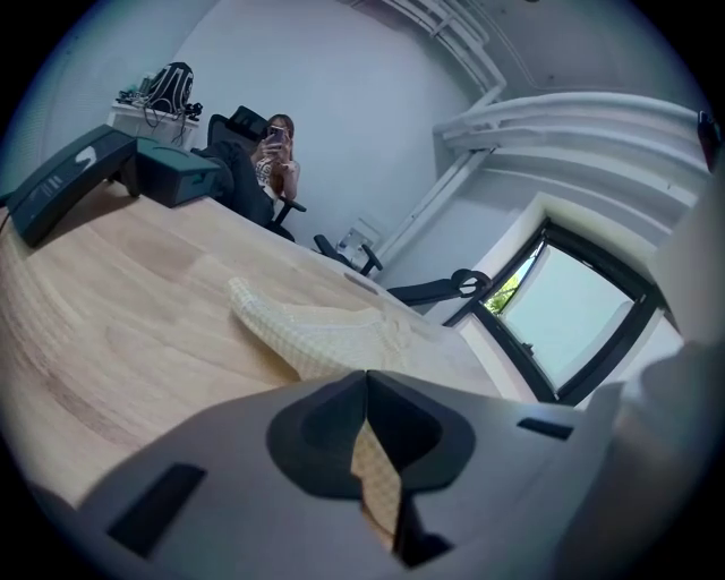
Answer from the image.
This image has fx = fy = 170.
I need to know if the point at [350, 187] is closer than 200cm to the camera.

Yes.

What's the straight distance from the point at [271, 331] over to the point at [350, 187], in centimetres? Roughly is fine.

Approximately 169cm.

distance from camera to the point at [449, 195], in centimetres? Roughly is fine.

Around 128cm.

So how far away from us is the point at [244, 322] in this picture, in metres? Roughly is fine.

About 0.16m.

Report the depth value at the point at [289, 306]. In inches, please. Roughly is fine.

9in, roughly.

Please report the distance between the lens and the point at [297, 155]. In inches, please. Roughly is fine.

Depth: 49in.

